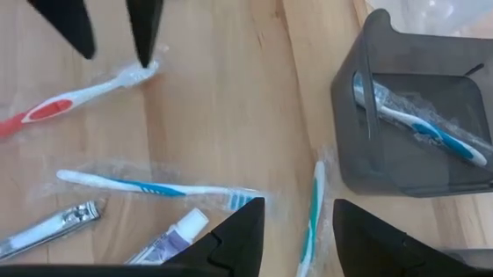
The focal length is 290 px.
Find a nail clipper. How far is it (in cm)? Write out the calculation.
Pixel: (47, 229)
Opposite edges: (47, 218), (56, 238)
Size in the image = √((56 − 47)² + (238 − 218)²) = 22 px
True size ≈ 1.6 cm
Depth = focal length × true size / size in the image = 290 × 1.6 / 22 = 21.1 cm
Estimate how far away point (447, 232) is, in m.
0.271
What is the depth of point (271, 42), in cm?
27.3
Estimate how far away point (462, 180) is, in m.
0.284
